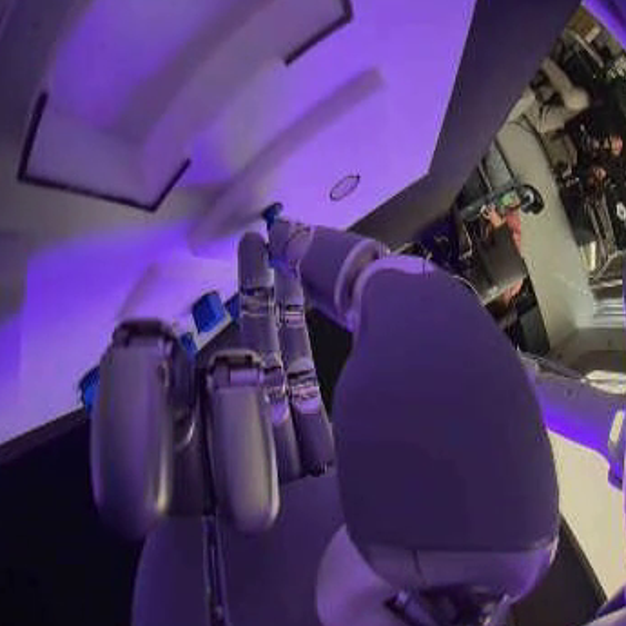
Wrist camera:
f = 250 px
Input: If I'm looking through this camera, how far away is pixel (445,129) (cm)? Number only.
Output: 15.2
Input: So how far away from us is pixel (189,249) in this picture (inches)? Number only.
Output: 4.8
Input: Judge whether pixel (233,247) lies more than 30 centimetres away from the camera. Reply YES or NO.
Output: NO
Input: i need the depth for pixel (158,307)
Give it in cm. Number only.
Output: 14.9
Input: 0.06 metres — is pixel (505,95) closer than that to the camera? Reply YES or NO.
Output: NO
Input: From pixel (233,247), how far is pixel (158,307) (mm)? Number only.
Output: 63
